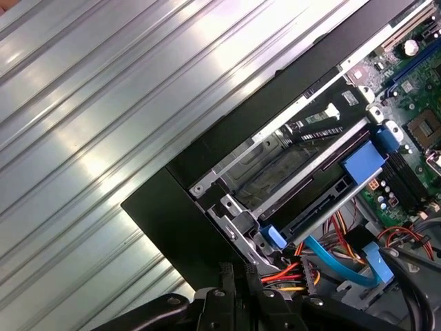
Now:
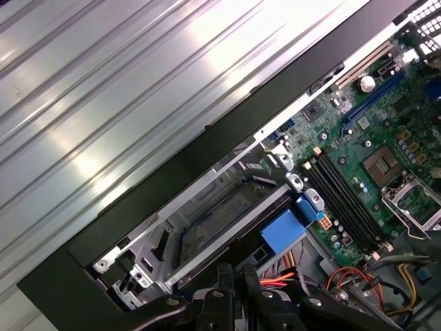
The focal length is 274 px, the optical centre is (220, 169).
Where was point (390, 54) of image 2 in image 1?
[433, 17]
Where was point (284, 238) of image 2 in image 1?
[365, 169]
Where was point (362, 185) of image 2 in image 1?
[407, 146]
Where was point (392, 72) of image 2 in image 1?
[435, 35]
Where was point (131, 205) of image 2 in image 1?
[230, 126]
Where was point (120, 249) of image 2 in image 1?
[216, 174]
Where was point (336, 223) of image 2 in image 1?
[383, 184]
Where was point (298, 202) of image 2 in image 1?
[378, 133]
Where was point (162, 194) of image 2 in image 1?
[259, 117]
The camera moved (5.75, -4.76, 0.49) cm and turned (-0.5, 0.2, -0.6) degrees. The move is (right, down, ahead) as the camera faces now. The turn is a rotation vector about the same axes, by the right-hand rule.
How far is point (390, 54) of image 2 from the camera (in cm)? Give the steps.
In image 1: (433, 17)
Lens distortion: small
With the camera's turn undone = (433, 17) rotated by (0.5, -0.2, 0.6) degrees = (434, 17)
Parallax in x = 434 - 390 = 44 px
Pixels from centre = 434 - 220 = 214 px
Depth = (focal length * move right - pixels from centre * move ahead) / parallax = (274 * 5.75 - 214 * 0.49) / 44 = (1575.5 - 104.86) / 44 = 1470.64 / 44 = 33.4 cm
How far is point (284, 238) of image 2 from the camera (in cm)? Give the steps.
In image 1: (365, 169)
Lens distortion: small
With the camera's turn undone = (365, 169) rotated by (0.5, -0.2, 0.6) degrees = (364, 168)
Parallax in x = 364 - 284 = 80 px
Pixels from centre = 364 - 220 = 144 px
Depth = (focal length * move right - pixels from centre * move ahead) / parallax = (274 * 5.75 - 144 * 0.49) / 80 = (1575.5 - 70.56) / 80 = 1504.94 / 80 = 18.8 cm
